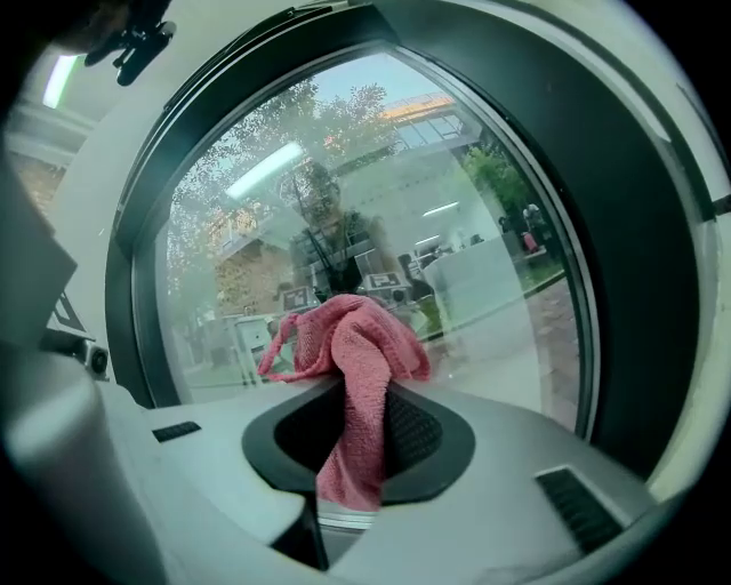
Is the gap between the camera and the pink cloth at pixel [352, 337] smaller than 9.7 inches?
yes
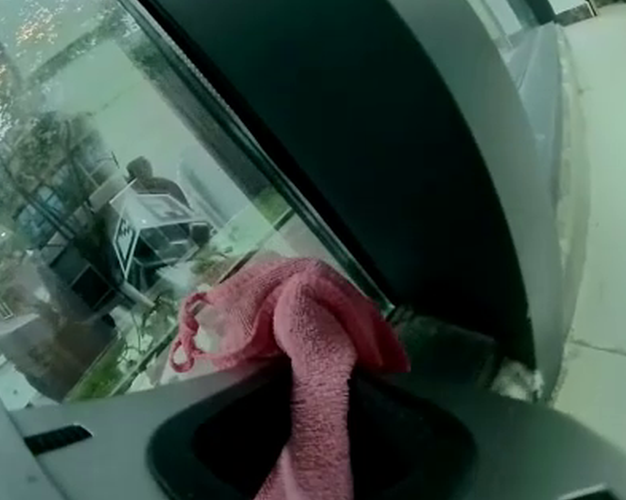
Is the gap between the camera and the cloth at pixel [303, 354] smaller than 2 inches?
no
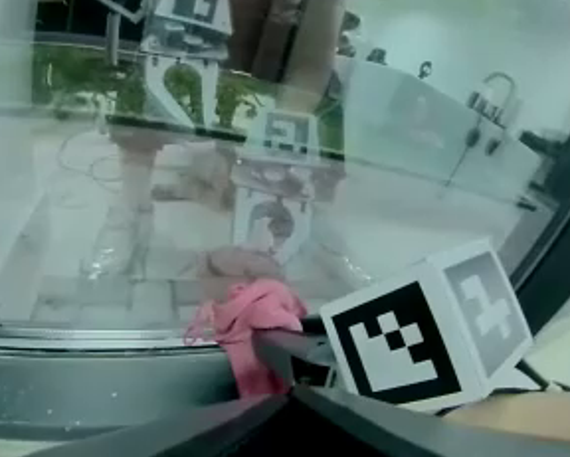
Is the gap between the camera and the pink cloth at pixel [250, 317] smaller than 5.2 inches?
no
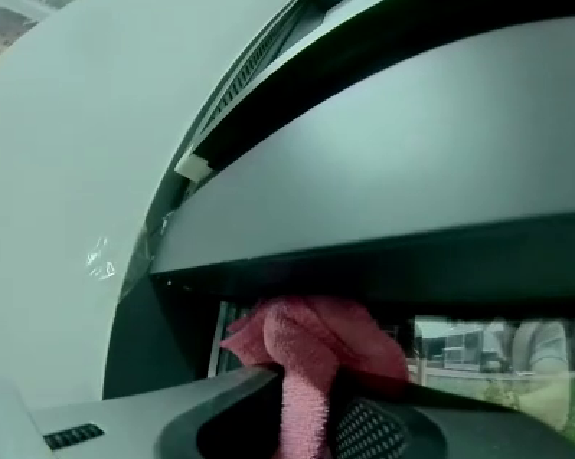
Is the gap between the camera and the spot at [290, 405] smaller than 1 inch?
no
